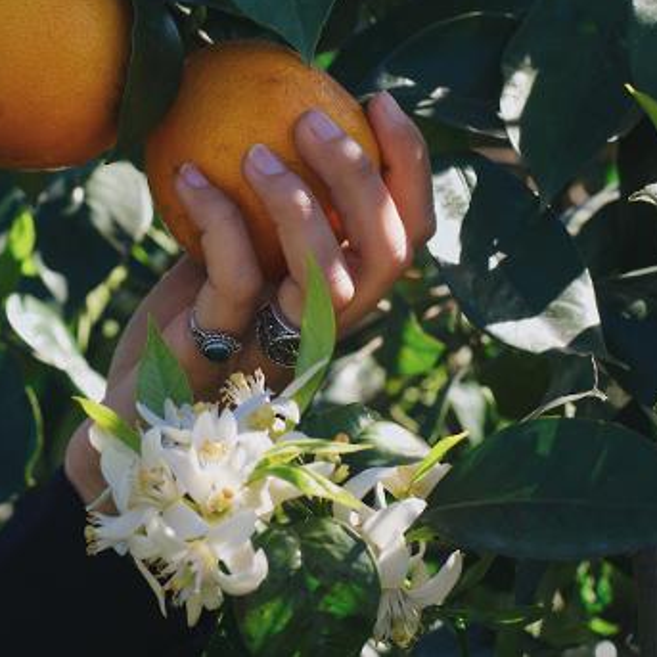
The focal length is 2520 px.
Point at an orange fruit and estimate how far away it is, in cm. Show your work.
Location: (242, 121)
Endpoints: (167, 226), (305, 66)
Apparent size = sqrt((305 - 167)^2 + (226 - 66)^2) = 211 px
True size: about 7.7 cm
Distance from the camera = focal length * true size / apparent size = 2520 * 7.7 / 211 = 92.0 cm
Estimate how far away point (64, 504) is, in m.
0.994
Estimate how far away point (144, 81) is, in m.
0.896
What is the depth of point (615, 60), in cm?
96.3
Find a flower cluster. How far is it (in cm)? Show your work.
Location: (240, 495)
Endpoints: (102, 472), (458, 556)
Apparent size = sqrt((458 - 102)^2 + (556 - 472)^2) = 366 px
True size: about 11.6 cm
Distance from the camera = focal length * true size / apparent size = 2520 * 11.6 / 366 = 79.9 cm
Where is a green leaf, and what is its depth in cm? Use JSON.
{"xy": [569, 495], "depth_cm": 81.3}
